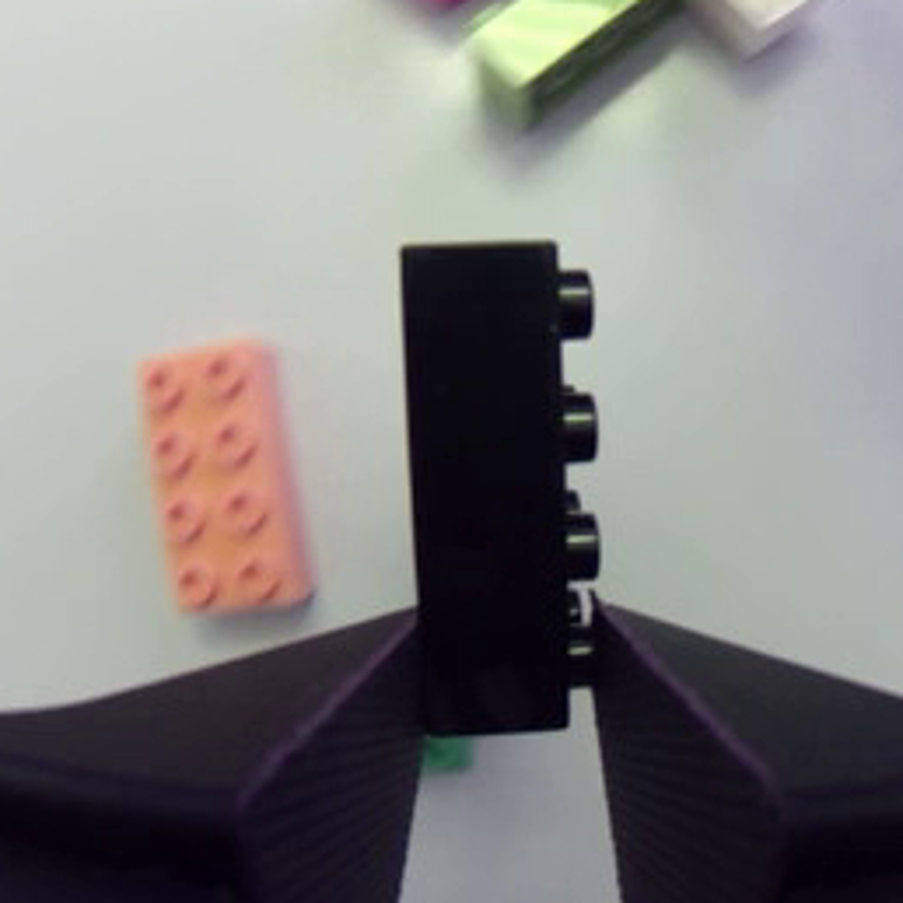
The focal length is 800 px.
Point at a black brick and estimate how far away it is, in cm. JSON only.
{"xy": [491, 491], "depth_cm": 11.3}
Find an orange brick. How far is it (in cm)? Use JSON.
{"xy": [225, 474], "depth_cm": 17.6}
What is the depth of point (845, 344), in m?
0.20
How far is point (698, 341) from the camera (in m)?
0.20
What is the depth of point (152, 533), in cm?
19.5
